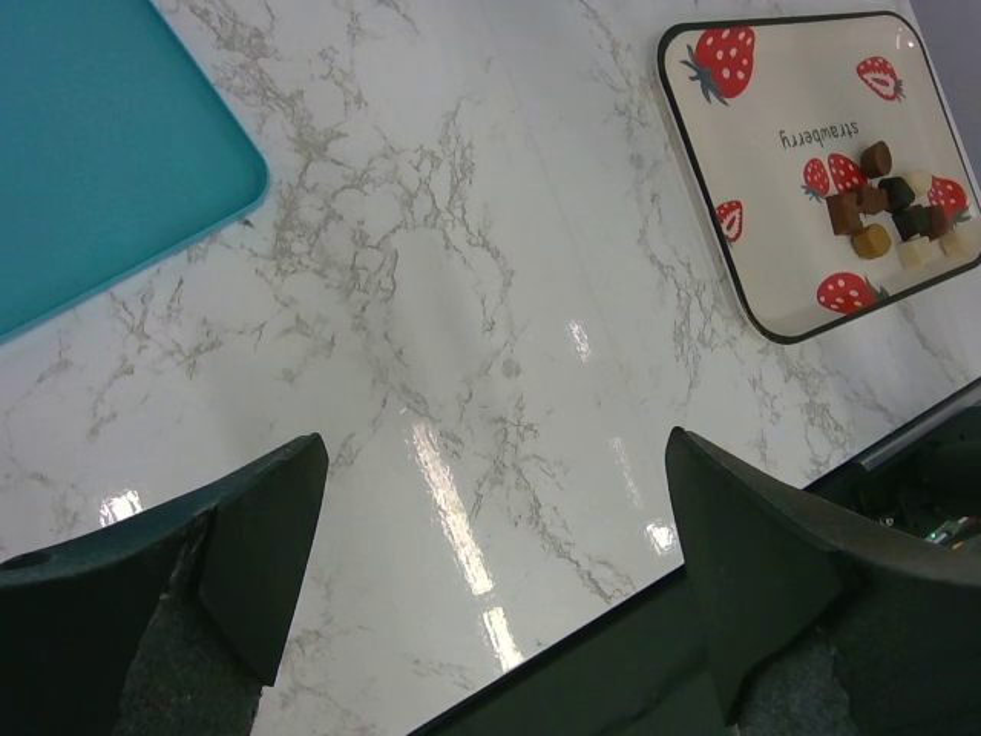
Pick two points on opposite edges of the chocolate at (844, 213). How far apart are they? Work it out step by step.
True size ~ 3.6 cm
Endpoints: (840, 193), (848, 234)
Apparent size = sqrt((848 - 840)**2 + (234 - 193)**2) = 42 px
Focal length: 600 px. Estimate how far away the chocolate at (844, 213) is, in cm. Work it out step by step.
Depth = focal length * true size / apparent size = 600 * 3.6 / 42 = 51.4 cm
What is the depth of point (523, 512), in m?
0.37
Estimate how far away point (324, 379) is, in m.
0.34
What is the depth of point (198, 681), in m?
0.09
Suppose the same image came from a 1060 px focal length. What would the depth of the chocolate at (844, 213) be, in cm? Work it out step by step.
Depth = focal length * true size / apparent size = 1060 * 3.6 / 42 = 90.9 cm
